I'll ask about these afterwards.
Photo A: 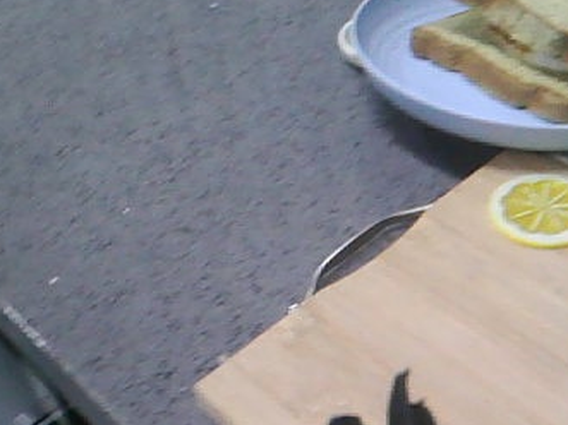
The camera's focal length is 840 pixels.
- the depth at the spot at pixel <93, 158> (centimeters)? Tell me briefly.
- The spot at pixel <93, 158> sits about 54.2 cm away.
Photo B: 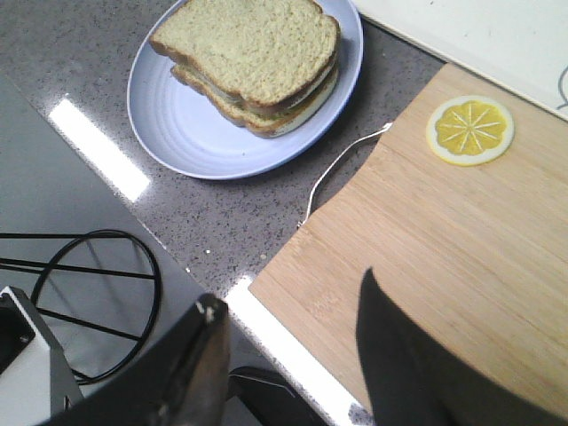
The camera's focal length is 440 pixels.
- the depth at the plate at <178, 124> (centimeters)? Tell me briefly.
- It's about 42.4 cm away.
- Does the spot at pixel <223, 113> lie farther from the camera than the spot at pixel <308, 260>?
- Yep
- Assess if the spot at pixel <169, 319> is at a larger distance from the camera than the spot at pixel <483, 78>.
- Yep
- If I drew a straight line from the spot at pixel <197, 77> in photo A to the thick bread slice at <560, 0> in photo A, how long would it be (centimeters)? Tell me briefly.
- Close to 24.9 cm.
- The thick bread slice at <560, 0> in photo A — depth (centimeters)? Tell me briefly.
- Close to 49.6 cm.
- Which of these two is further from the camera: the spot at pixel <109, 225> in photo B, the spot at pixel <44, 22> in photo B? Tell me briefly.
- The spot at pixel <109, 225> in photo B is the more distant one.
